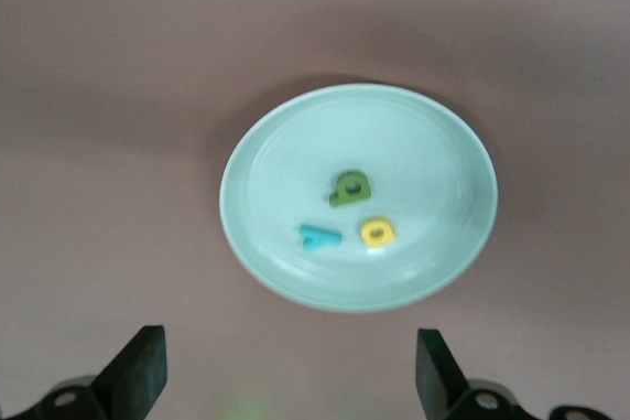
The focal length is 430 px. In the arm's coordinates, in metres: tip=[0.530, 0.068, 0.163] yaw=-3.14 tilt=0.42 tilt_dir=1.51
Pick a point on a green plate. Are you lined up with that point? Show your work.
Green plate: at (288, 148)
Going straight down, the gripper lands at: (311, 151)
Offset right in the picture ≈ -0.017 m
Offset up in the picture ≈ 0.003 m
Picture right, in the arm's axes = (cos(yaw), sin(yaw)) = (cos(-3.14), sin(-3.14)) = (-1.000, -0.002)
Picture up, in the arm's axes = (-sin(yaw), cos(yaw)) = (0.002, -1.000)
Move = offset right × picture right + offset up × picture up = -0.017 × (-1.000, -0.002) + 0.003 × (0.002, -1.000) = (0.017, -0.003) m
New position = tip + move = (0.530, 0.068) + (0.017, -0.003) = (0.547, 0.065) m
Distance to move = √(0.017² + (-0.003)²) = 0.017 m
Lined up (within 0.02 m)? 0.017 < 0.02, so yes
